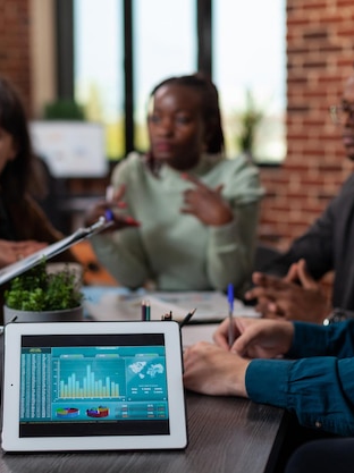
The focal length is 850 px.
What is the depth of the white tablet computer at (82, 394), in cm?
126.2
